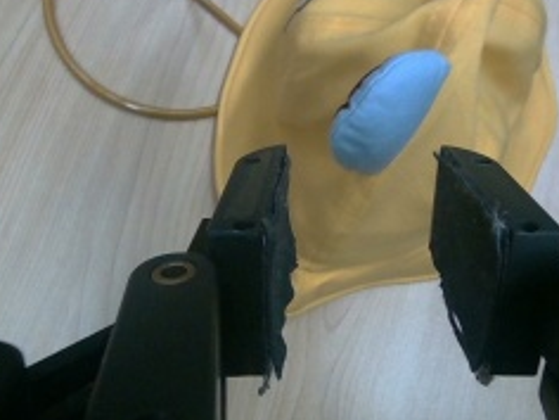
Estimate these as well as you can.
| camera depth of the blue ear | 143 mm |
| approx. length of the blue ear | 42 mm |
